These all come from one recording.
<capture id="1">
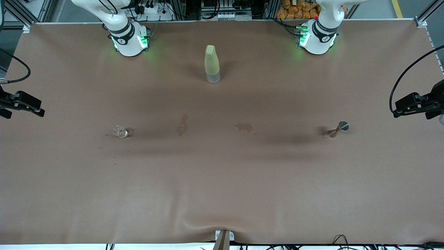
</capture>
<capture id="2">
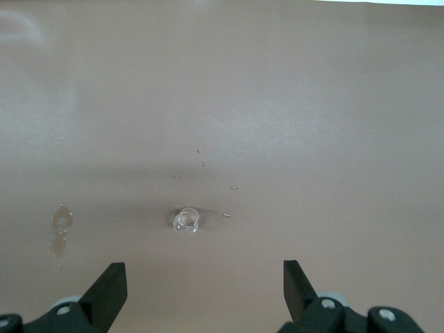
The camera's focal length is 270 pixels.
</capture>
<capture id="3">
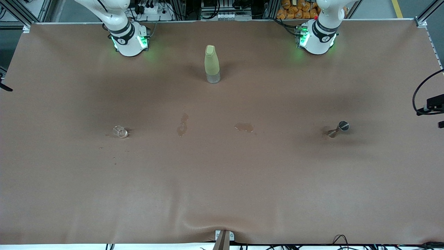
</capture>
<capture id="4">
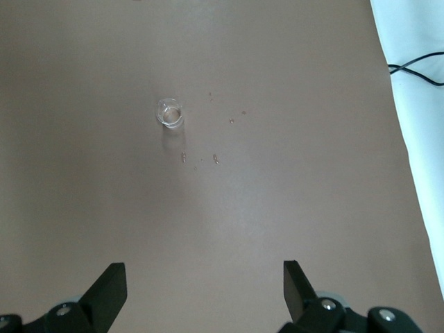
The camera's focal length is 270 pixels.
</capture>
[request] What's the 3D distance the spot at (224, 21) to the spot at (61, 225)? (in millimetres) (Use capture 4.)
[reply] 556
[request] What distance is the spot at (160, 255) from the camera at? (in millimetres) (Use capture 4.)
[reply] 556
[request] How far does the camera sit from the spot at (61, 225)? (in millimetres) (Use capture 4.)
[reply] 546
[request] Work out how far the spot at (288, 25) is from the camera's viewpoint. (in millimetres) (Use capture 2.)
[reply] 590
